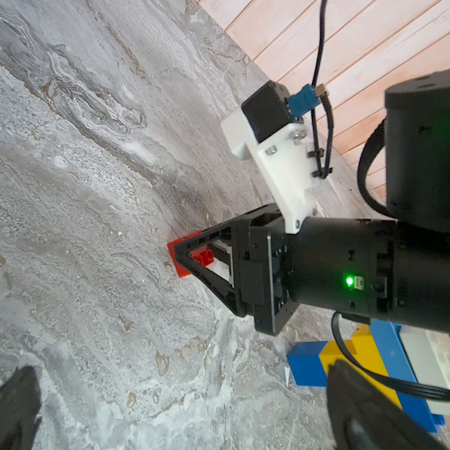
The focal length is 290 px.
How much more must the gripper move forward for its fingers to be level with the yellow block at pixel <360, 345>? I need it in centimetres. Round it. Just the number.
12

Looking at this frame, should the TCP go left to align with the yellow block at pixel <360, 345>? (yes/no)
no

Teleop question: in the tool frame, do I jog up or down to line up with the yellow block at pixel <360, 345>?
down

